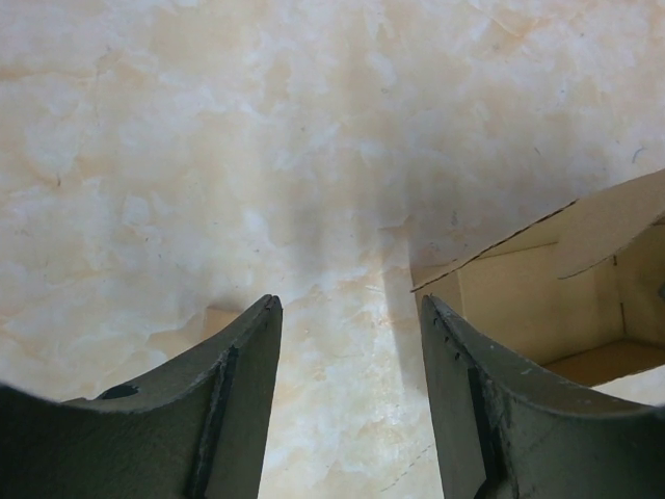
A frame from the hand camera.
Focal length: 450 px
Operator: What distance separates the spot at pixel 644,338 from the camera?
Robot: 32.8 cm
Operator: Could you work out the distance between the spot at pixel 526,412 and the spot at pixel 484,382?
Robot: 2.1 cm
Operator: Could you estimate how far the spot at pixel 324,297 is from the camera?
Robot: 27.8 cm
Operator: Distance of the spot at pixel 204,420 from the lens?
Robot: 7.4 cm
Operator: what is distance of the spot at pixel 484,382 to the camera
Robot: 8.0 cm
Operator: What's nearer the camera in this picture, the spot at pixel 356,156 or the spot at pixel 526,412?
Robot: the spot at pixel 526,412
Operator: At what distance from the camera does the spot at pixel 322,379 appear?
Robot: 27.4 cm
